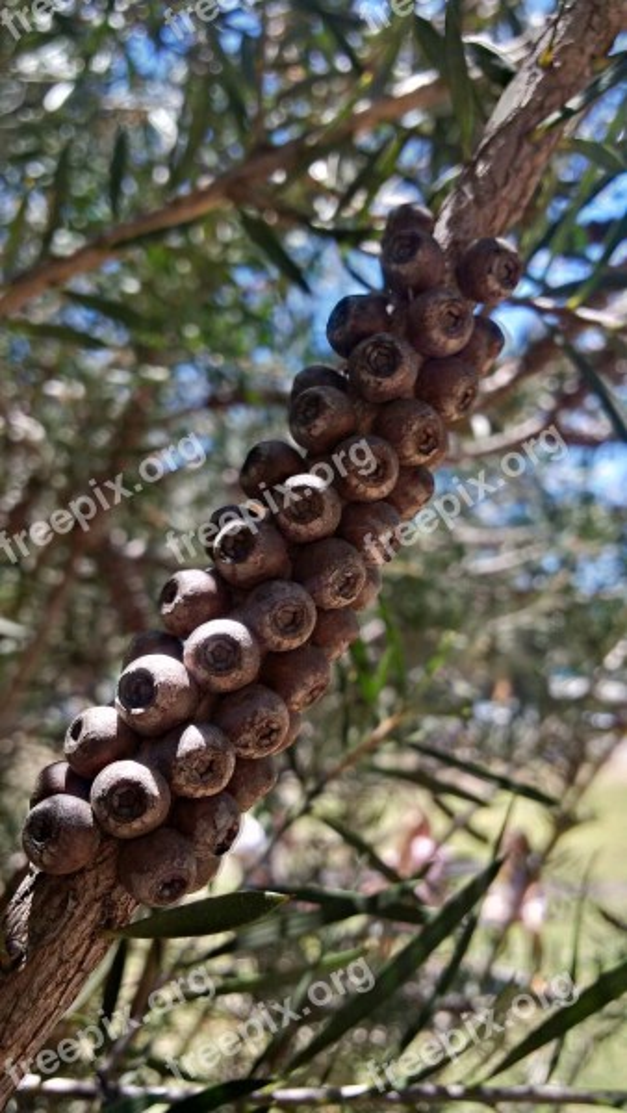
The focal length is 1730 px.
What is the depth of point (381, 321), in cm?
15.8
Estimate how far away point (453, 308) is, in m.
0.155
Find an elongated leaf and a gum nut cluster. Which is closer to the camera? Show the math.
Elongated leaf: at (401, 965), depth: about 17.0 cm
Gum nut cluster: at (275, 577), depth: about 14.7 cm
Comparison: 14.7 < 17.0
Closer: gum nut cluster
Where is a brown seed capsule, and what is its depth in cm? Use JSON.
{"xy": [191, 759], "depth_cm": 13.8}
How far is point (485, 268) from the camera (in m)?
0.157
